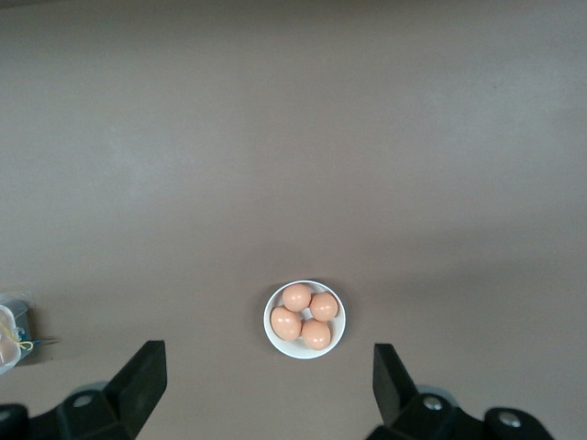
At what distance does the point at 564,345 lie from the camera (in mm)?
560

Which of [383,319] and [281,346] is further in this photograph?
[383,319]

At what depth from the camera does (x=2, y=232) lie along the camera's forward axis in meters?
0.553

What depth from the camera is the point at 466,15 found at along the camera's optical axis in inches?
20.36

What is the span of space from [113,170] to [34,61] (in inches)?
7.76

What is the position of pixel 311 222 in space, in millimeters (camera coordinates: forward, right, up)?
(548, 24, -1)

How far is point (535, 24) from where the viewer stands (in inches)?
20.39

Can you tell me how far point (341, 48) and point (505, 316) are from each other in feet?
1.601

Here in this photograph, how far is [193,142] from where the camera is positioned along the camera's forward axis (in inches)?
21.14

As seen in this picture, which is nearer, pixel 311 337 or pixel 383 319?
pixel 311 337

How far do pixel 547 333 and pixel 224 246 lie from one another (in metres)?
0.530

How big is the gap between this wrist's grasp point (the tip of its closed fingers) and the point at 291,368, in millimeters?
446

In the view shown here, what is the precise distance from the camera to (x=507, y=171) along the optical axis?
0.538 m

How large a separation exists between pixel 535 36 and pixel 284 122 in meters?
0.391

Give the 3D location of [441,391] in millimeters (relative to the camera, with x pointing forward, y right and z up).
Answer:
(572, 237, -277)

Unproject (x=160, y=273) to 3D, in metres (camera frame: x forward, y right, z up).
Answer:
(0.558, -0.214, -0.082)

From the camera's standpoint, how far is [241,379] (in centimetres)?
57.5

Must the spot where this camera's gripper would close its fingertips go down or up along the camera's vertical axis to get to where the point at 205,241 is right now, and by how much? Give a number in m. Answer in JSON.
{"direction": "up", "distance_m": 0.028}

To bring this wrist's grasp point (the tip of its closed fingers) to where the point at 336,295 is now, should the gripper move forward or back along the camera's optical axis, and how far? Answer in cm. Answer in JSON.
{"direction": "forward", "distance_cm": 35.1}

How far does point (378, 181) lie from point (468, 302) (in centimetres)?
24.0

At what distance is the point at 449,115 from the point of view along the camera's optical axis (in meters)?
0.530

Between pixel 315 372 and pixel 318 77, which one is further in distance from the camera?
pixel 315 372

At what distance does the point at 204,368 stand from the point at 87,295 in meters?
0.221

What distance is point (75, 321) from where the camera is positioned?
56.6 centimetres

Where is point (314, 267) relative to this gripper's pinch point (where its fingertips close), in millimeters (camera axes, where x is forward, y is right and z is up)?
(391, 39, -12)
